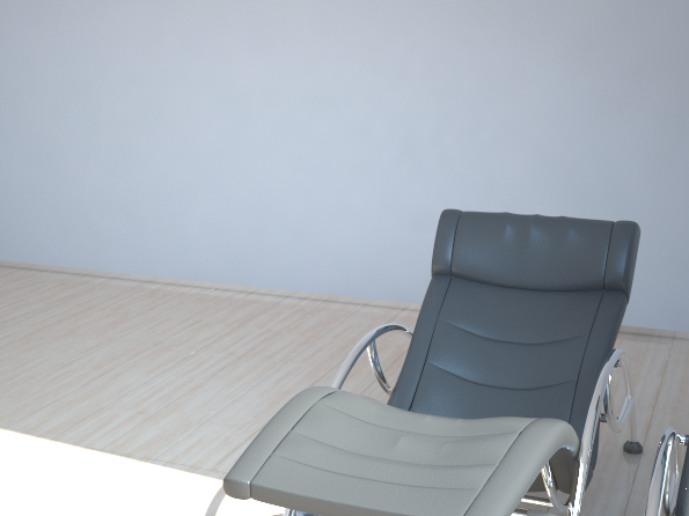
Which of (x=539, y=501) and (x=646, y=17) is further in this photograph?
(x=646, y=17)

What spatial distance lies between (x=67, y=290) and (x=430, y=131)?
2.51 metres

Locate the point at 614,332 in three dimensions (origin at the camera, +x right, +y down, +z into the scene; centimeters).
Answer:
(91, 25, 350)

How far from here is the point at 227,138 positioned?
620 cm

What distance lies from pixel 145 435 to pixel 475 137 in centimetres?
249

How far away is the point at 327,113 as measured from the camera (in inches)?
233

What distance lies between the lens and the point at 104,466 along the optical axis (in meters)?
3.96

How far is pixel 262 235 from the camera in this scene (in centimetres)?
626

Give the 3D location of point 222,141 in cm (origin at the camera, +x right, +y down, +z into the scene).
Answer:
(-74, -71, 622)

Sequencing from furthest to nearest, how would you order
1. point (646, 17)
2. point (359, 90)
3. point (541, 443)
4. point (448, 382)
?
1. point (359, 90)
2. point (646, 17)
3. point (448, 382)
4. point (541, 443)

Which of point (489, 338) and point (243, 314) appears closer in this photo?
point (489, 338)

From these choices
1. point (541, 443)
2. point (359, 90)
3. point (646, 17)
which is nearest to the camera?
point (541, 443)

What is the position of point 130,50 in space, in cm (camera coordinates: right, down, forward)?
(-133, -129, 632)

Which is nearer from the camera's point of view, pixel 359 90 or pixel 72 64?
pixel 359 90

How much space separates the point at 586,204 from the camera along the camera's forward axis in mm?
5480

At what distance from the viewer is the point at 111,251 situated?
6704 mm

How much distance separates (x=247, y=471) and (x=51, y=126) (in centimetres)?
484

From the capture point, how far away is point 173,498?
3711mm

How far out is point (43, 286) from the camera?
21.5 feet

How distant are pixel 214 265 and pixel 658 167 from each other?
2727mm

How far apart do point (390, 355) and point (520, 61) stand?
1.71 m

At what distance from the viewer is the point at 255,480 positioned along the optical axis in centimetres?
230

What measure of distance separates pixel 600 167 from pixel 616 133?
7.7 inches
